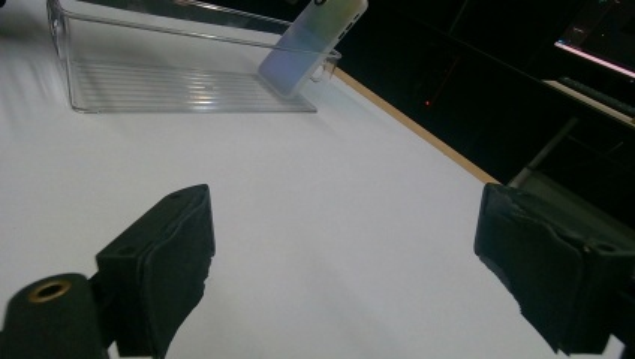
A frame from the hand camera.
The surface at (270,84) is how far from the camera (millimeters)? A rough figure will do. Digits only.
406

The surface at (607,326) is how far from the camera (millimeters)? A rough figure will do. Digits only.
65

The surface at (460,341) is how far from the camera (millimeters)? A rough figure will do. Digits only.
205

The surface at (429,106) is how far from the camera (millimeters)? A rough figure will do. Digits only.
1953

The surface at (557,145) is how far from the camera (millimeters)? A rough figure will do. Digits only.
1387

The surface at (378,184) is how far from the camera (millimeters)? A rough figure will do. Digits only.
321

